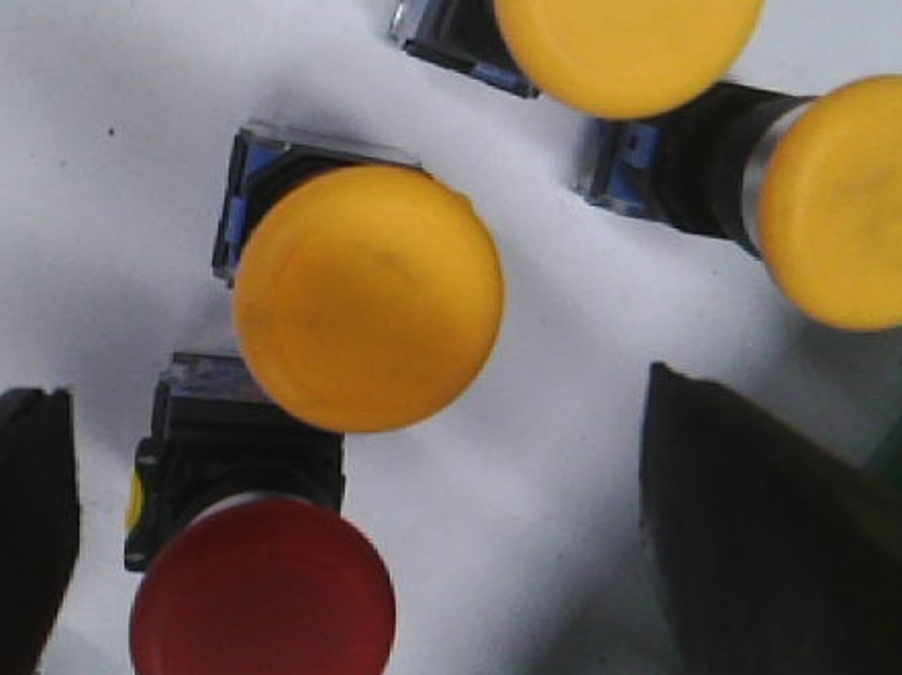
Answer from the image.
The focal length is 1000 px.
### Relative to the line the gripper points along, is the red button at most 10 mm off?
1. No
2. Yes
1

### The yellow mushroom-capped button seen at [880, 192] is the destination. Which way should the red button seen at [264, 610] be pushed: left or right?
1. left
2. right
2

### Would 23 mm of travel straight ahead put the fingertips further forward than the yellow mushroom-capped button seen at [880, 192]?
1. Yes
2. No
2

### Toward the red button seen at [264, 610], does the yellow mushroom-capped button seen at [880, 192] need to move up or down in the image?
1. up
2. down
2

